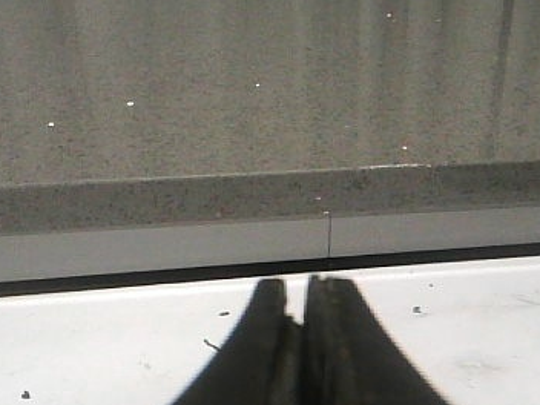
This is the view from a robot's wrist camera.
Estimate the distance from the camera to the point at (x=336, y=347). Roughly is fine.
10 cm

Quick one: depth of the point at (x=79, y=92)? Roughly is fine.
72 cm

Tell me the distance from the viewpoint to the point at (x=517, y=227). Roughly is fine.
62 cm

Tell me the distance between the camera and the point at (x=307, y=169). Roughly is fine.
58 cm

Let me know the depth of the point at (x=250, y=404). Roughly is fine.
8 cm

i need the depth for the point at (x=480, y=286)
Roughly is fine.
60 cm

Estimate the distance from the camera to the point at (x=91, y=352). Roughly is fine.
55 cm

Distance from the point at (x=336, y=347) to the point at (x=517, y=227)? Roughly is fine.
57 cm

